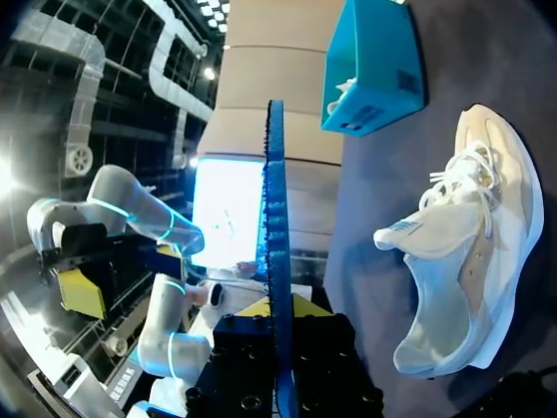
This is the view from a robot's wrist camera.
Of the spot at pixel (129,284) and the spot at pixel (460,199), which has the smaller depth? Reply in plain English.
Measured from the camera, the closer of the spot at pixel (129,284) and the spot at pixel (460,199) is the spot at pixel (460,199).
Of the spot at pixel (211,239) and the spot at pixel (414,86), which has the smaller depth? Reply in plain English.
Measured from the camera, the closer of the spot at pixel (211,239) and the spot at pixel (414,86) is the spot at pixel (414,86).
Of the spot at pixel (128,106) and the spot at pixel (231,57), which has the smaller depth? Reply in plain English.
Measured from the camera, the closer of the spot at pixel (128,106) and the spot at pixel (231,57) is the spot at pixel (231,57).
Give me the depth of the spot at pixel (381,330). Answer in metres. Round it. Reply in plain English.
The spot at pixel (381,330) sits 0.4 m from the camera.
